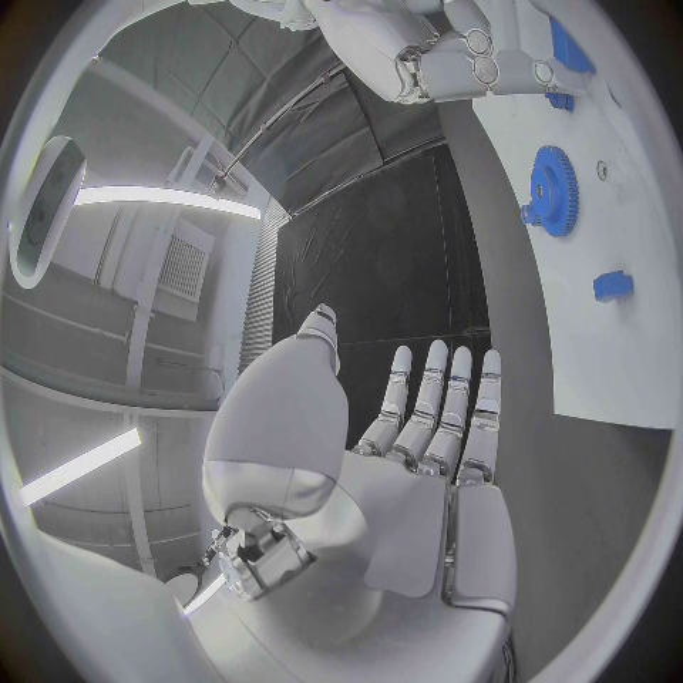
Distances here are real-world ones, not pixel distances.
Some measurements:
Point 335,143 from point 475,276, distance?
Approximately 0.94m
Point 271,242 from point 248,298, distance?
Approximately 0.55m
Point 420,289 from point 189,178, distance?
Approximately 2.48m
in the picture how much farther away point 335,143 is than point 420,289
Approximately 0.16m
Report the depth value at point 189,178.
Approximately 1.45m
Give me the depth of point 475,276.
Approximately 0.58m
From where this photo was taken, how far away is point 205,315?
Approximately 1.94m
